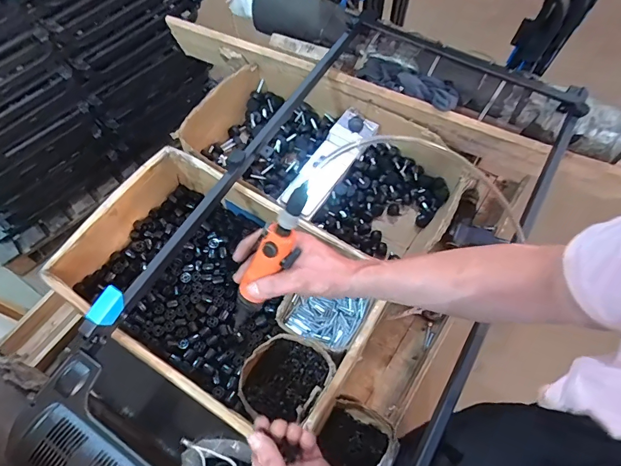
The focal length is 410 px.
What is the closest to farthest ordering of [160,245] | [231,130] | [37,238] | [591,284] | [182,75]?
[591,284], [160,245], [231,130], [37,238], [182,75]

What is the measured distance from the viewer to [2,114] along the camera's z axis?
3.769ft

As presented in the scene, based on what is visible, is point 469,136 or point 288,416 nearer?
point 288,416

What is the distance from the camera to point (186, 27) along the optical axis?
38.72 inches

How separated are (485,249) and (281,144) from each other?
1.993ft

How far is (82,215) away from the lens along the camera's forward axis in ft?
5.041

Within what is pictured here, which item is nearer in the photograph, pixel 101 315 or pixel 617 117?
pixel 101 315

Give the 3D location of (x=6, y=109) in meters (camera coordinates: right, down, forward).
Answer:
(-0.920, -0.373, 1.152)

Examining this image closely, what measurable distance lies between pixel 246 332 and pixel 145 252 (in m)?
0.262

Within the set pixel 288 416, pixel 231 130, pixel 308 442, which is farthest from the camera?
pixel 231 130

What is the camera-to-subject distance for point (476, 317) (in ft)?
1.703

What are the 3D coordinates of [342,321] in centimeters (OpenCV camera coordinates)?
(5.8, 17.0, 78.4)

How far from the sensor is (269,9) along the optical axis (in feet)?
3.482

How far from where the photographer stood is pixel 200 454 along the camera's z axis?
0.563 meters

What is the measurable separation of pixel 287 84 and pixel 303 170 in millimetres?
245

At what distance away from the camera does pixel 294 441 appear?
47.4 cm

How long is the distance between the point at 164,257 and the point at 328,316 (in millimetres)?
348

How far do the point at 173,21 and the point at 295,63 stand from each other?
0.351 metres

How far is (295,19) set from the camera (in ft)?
3.409

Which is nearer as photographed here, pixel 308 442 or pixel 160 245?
pixel 308 442

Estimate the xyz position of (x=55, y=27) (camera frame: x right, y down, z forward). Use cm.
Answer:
(-74.6, -60.0, 112.8)

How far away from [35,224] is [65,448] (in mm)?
1275

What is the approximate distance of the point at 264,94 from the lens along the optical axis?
3.497 feet
